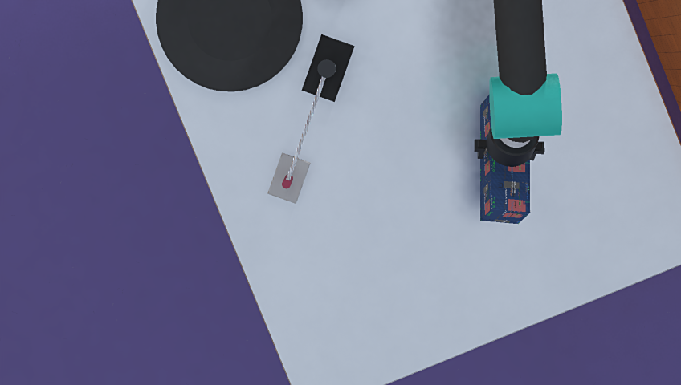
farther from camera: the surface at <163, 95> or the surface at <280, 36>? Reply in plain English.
The surface at <163, 95> lies farther out.
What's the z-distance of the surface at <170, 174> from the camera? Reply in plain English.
4.61 meters, roughly.
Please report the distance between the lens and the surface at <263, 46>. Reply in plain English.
Depth: 3.92 meters.
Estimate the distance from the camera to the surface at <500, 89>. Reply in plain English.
Around 3.48 meters.
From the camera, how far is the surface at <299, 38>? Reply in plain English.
Approximately 3.90 meters.
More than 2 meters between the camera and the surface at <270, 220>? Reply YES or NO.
YES
